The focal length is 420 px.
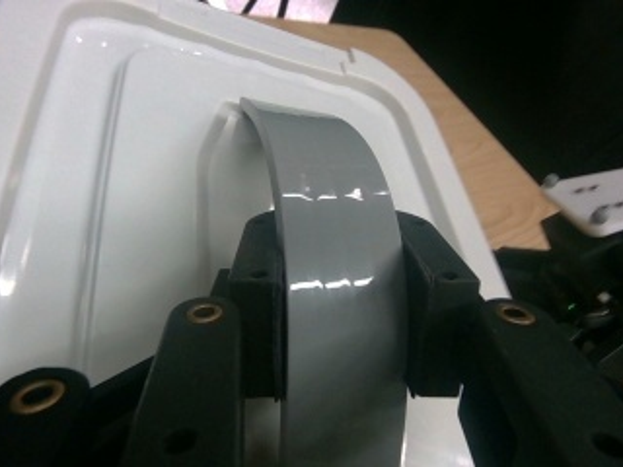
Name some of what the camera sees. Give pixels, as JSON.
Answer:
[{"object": "grey handle", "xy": [326, 195]}]

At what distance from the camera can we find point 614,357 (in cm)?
20.1

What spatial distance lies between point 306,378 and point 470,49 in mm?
1538

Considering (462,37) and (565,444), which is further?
(462,37)

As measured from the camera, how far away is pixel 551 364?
0.059 metres

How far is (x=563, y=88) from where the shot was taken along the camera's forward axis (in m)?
1.256

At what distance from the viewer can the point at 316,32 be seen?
0.567 metres

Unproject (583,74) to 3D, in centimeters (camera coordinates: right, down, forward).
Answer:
(77.1, -45.2, 122.1)

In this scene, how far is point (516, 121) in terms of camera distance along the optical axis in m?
1.352

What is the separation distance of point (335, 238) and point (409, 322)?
0.022m

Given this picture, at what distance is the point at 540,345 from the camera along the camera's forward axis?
63 millimetres

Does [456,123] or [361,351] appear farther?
[456,123]

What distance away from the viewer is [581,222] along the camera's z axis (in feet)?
0.663

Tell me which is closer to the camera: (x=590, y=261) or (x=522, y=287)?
(x=590, y=261)

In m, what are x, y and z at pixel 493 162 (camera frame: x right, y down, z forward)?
(0.227, -0.089, 0.535)

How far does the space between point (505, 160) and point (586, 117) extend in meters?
0.904

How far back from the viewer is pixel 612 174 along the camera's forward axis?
22.7cm
